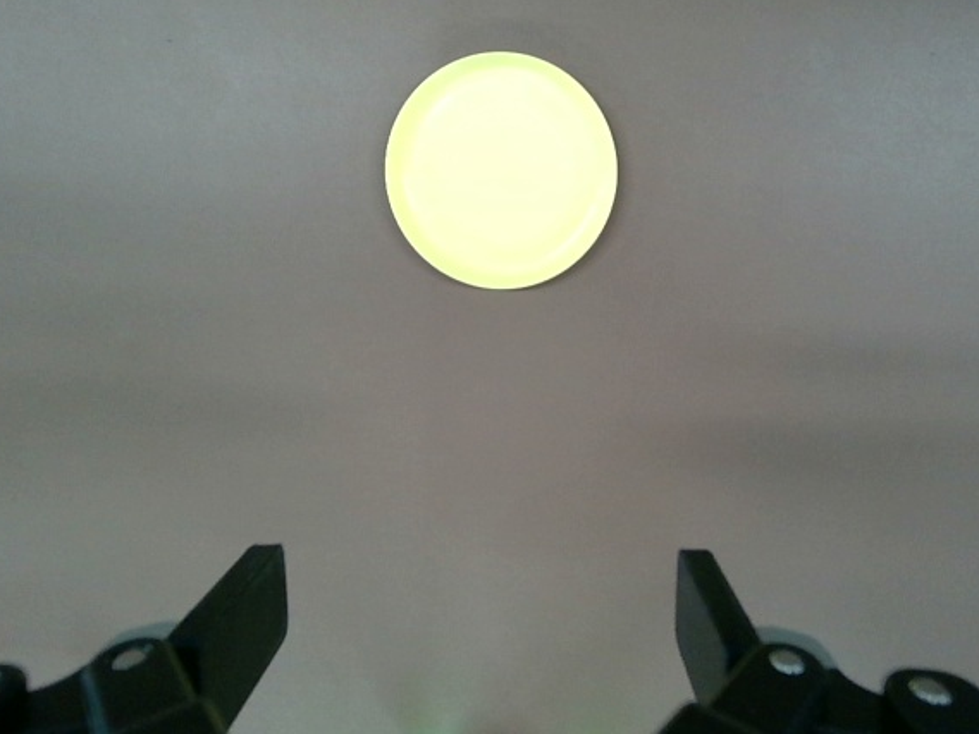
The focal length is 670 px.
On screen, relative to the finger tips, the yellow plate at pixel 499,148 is higher.
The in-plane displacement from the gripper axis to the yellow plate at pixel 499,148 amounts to 12 mm to the left and 157 mm up.
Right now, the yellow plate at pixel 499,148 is 428 mm from the gripper tips.
